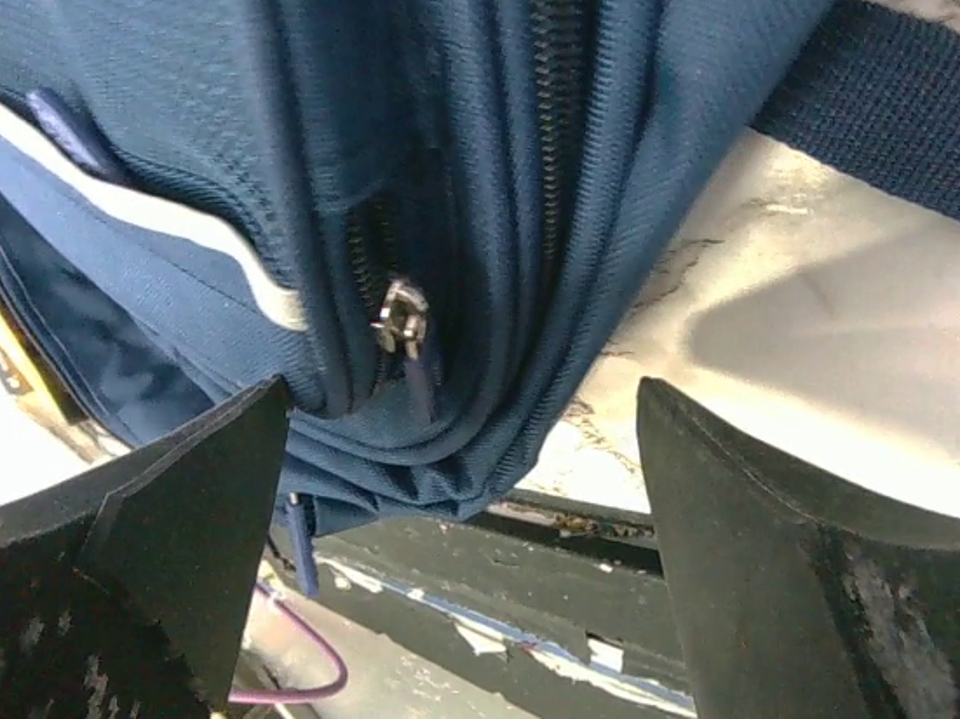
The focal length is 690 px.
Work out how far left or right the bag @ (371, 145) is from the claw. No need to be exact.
13 mm to the left
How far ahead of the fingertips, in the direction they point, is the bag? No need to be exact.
9 mm
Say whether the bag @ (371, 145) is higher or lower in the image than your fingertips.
higher
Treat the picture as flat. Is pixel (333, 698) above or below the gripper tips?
below
